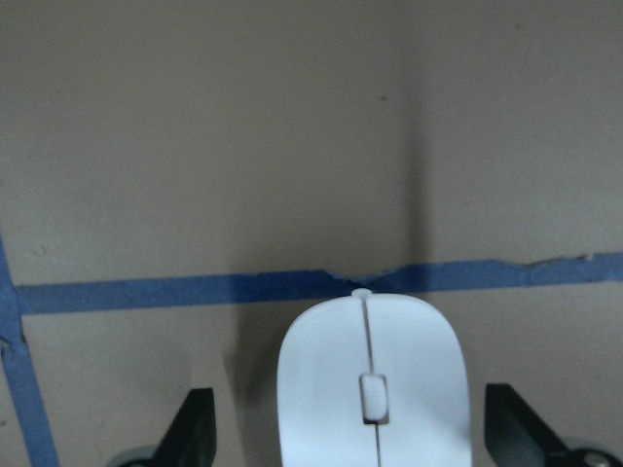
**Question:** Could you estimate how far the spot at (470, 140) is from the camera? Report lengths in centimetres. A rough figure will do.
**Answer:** It's 13 cm away.

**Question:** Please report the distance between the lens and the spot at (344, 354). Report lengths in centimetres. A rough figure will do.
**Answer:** Close to 13 cm.

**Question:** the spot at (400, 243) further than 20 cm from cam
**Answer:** No

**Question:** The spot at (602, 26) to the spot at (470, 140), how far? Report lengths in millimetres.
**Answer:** 46 mm or so.

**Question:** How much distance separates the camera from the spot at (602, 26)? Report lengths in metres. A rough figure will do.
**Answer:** Around 0.12 m.

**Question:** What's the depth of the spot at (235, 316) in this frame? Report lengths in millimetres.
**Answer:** Maybe 144 mm.

